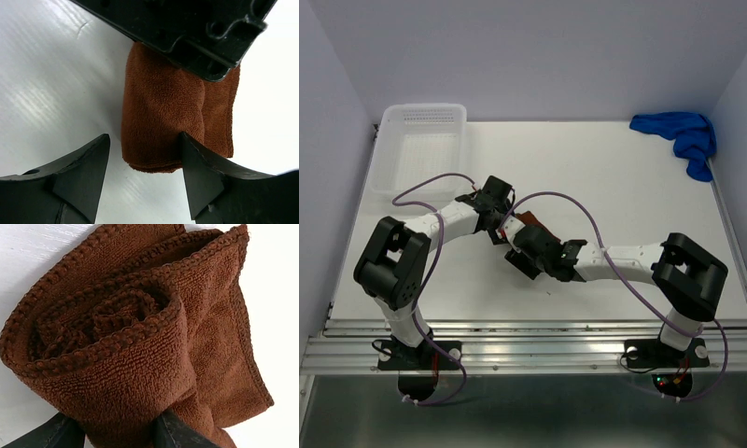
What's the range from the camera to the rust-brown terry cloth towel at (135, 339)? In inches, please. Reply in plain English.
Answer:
4.0 inches or so.
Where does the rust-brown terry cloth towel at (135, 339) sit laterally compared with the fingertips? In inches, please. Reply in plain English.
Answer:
Probably 0.3 inches right.
